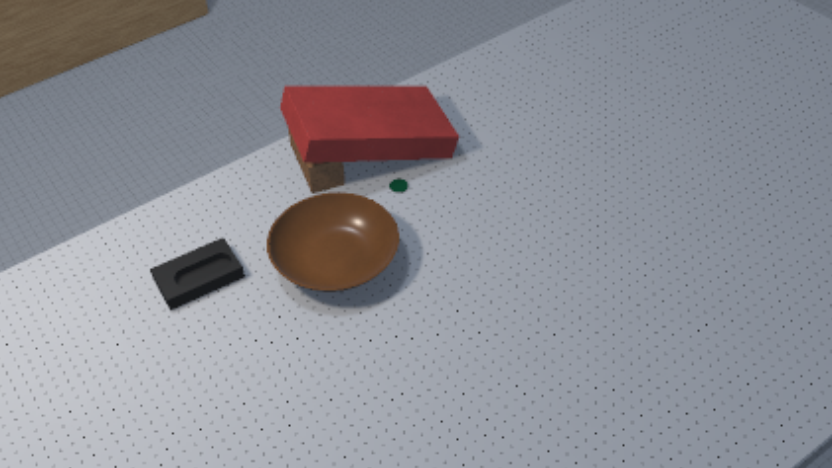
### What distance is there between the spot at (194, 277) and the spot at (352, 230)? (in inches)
7.2

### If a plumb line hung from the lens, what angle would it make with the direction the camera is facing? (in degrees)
43

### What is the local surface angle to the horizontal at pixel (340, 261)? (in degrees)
0

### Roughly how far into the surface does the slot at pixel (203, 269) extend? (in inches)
0.4

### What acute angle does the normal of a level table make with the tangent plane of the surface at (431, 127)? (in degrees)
73

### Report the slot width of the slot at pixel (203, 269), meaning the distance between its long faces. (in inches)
1.0

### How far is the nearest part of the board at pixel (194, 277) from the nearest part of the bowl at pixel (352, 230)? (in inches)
1.3

